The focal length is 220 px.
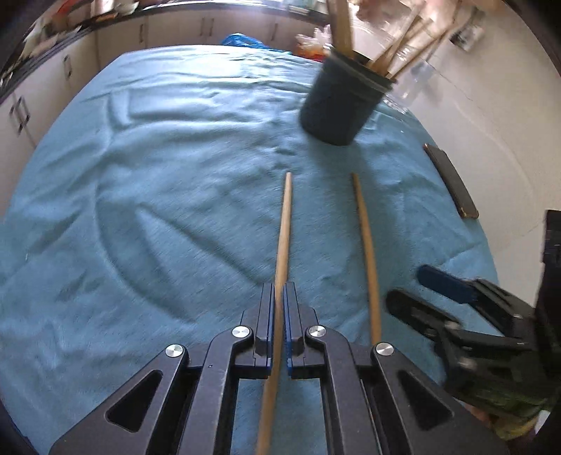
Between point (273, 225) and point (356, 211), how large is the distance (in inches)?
3.22

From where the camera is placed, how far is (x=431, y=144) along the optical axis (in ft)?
1.16

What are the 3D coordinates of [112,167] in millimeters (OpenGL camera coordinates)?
(-145, 57, -140)

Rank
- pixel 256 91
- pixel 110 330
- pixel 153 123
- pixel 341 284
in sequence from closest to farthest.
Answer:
pixel 110 330 < pixel 341 284 < pixel 153 123 < pixel 256 91

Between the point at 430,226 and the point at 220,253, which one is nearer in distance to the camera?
the point at 220,253

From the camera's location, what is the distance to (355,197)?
7.74 inches

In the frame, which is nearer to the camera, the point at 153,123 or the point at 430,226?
the point at 153,123

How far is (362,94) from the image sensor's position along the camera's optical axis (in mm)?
163

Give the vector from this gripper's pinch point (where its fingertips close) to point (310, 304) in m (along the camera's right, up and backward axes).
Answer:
(0.021, -0.013, -0.008)

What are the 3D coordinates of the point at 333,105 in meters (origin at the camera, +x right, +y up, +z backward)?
(0.054, 0.127, -0.183)

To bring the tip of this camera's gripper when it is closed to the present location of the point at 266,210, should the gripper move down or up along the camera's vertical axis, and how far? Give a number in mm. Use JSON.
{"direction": "up", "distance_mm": 52}

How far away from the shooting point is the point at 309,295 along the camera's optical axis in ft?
0.46

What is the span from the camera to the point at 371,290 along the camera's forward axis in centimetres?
15.3

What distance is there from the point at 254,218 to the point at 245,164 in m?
0.05

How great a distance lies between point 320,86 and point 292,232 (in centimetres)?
15.2

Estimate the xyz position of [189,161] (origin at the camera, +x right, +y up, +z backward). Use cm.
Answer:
(-7.6, 6.1, -16.4)

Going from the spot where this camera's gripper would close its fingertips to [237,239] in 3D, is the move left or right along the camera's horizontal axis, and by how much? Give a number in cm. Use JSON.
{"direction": "left", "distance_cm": 2.8}

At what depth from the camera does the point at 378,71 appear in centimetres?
17.0

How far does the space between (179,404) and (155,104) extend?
272 millimetres

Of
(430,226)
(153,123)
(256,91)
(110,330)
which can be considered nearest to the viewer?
(110,330)

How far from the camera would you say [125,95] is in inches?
7.31

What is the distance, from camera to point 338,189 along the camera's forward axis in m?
0.19

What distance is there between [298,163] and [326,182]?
0.03 meters

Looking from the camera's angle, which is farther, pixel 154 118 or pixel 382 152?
pixel 382 152

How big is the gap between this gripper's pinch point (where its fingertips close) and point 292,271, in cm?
2.0

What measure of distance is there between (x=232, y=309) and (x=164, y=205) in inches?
3.46

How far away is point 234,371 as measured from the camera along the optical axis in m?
0.07
